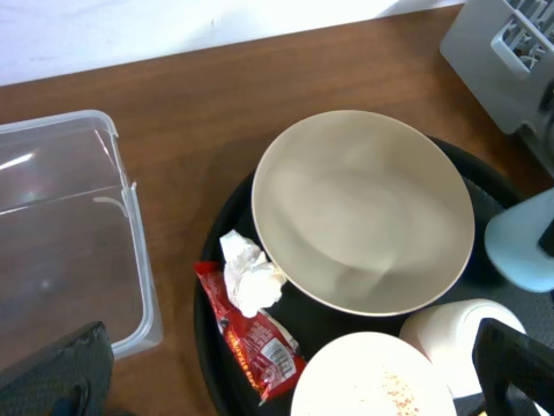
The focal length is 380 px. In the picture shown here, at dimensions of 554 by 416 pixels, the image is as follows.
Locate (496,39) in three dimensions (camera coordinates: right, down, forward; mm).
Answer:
(260, -199, 427)

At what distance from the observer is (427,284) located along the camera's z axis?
316mm

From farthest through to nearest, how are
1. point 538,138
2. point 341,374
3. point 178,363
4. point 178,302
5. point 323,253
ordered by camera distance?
1. point 538,138
2. point 323,253
3. point 178,302
4. point 178,363
5. point 341,374

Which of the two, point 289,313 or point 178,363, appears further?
point 289,313

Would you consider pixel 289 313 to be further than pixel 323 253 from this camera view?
No

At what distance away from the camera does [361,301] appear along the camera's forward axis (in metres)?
0.318

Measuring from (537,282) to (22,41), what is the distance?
1.812 ft

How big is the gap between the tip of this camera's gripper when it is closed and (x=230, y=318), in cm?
22.2

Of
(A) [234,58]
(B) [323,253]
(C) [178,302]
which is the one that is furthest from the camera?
(A) [234,58]

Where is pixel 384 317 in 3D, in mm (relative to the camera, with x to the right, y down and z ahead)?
(99, 99, 337)

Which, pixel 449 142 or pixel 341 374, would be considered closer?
pixel 341 374

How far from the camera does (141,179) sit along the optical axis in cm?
38.8

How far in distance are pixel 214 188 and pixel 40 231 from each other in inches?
6.39

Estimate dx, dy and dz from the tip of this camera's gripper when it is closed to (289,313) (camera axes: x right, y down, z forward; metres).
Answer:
(0.007, 0.061, 0.240)

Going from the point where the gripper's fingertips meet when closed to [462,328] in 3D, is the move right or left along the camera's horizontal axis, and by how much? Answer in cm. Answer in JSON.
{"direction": "right", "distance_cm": 12.7}

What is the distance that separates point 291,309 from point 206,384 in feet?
0.307

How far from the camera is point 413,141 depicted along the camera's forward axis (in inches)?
14.66

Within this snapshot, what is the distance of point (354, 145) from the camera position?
0.393 m

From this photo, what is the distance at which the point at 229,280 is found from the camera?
31.6 cm

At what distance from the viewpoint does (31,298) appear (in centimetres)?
32.8

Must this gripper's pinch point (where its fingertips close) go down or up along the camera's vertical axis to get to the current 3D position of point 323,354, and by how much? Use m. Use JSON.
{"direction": "down", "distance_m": 0.076}

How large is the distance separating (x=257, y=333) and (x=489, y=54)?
16.41 inches

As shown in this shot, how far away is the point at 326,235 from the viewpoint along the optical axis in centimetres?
36.7

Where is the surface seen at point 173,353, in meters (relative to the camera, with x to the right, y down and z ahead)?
(-0.086, 0.121, 0.315)

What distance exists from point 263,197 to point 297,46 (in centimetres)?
26.2

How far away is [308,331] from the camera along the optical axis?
1.082 ft

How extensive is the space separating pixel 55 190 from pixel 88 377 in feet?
1.082
